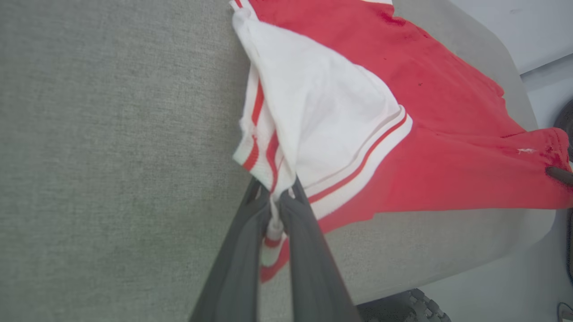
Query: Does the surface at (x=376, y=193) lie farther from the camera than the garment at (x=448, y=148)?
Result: No
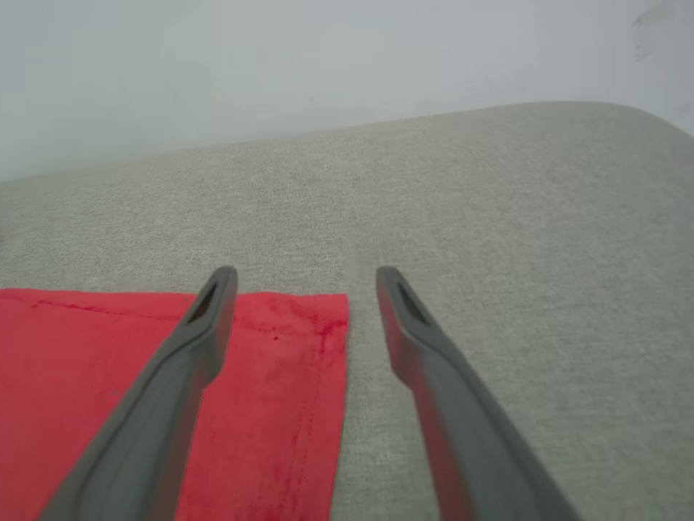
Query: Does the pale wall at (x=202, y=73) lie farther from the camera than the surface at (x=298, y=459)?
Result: Yes
